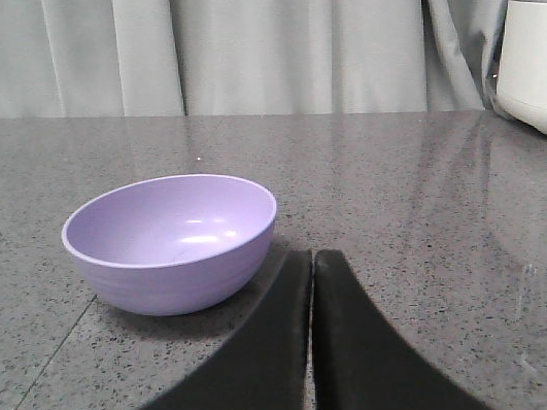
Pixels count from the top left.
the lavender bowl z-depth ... 37.9 cm
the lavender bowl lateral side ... Left
